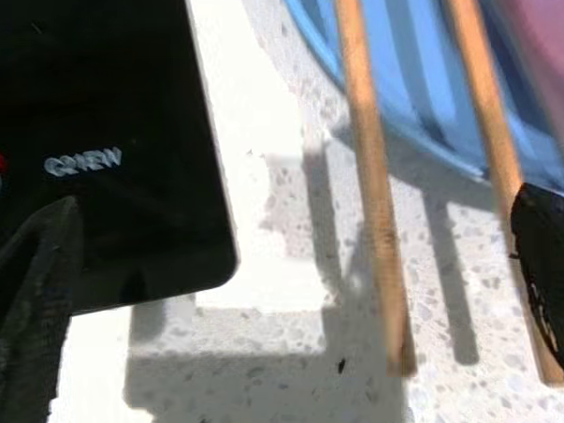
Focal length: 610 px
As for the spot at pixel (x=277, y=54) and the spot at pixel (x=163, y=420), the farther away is the spot at pixel (x=277, y=54).
